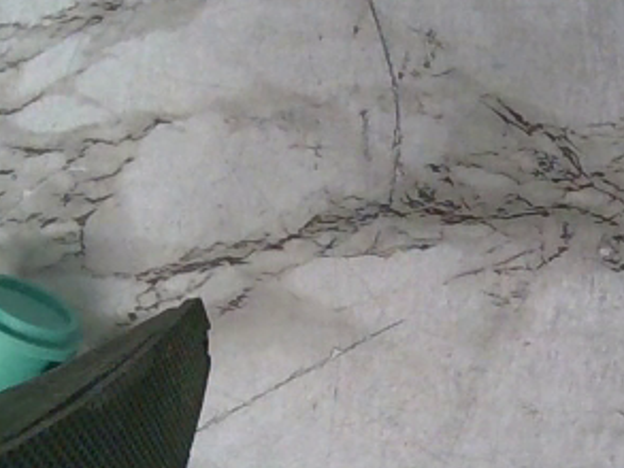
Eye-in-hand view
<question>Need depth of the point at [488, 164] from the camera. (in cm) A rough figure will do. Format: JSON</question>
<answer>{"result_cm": 28}</answer>
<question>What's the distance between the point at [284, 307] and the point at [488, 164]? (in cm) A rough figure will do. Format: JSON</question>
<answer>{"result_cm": 8}</answer>
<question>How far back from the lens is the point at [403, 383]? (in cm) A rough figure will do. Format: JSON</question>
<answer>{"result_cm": 27}</answer>
